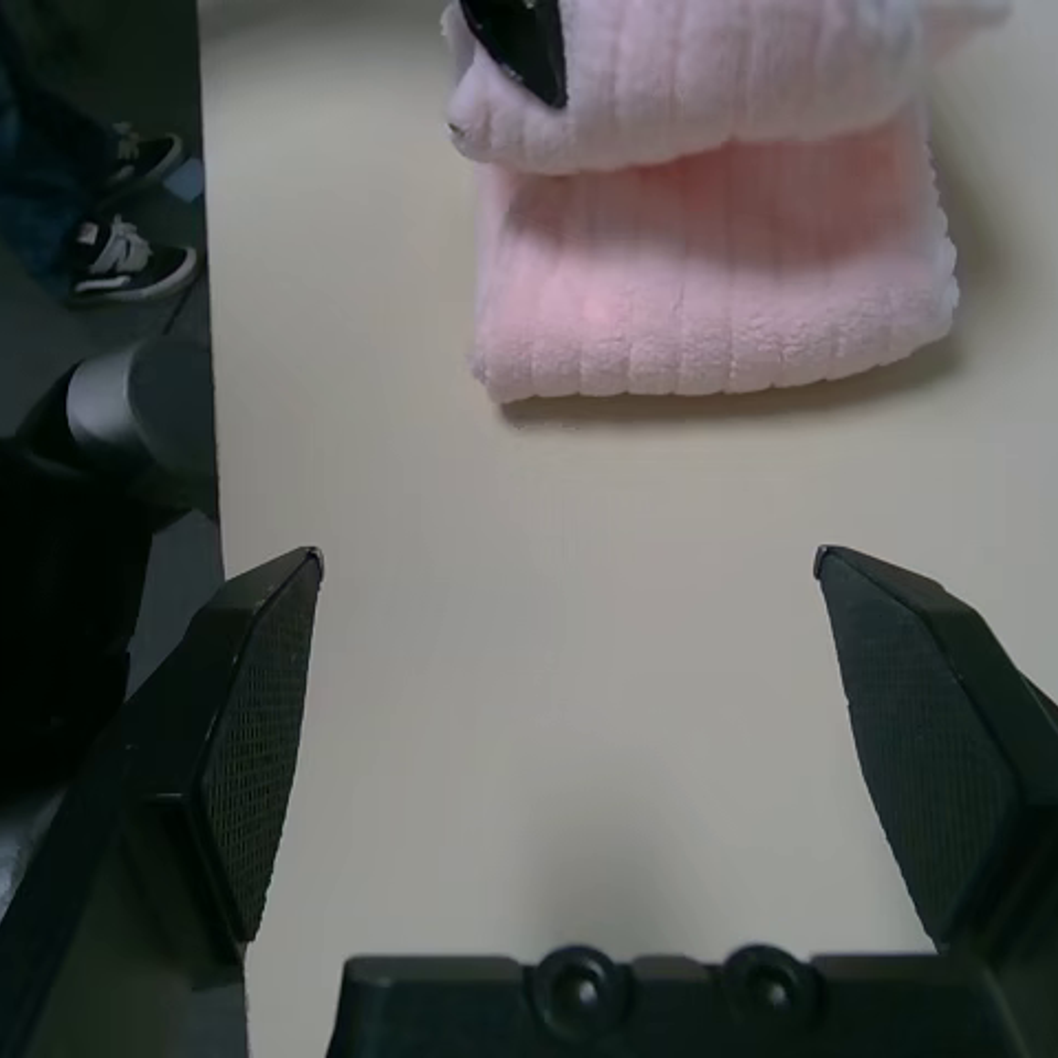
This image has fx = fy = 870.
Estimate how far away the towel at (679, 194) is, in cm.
24.9
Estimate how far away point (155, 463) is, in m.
0.45
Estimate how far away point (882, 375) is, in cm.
23.5
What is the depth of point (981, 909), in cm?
8.1
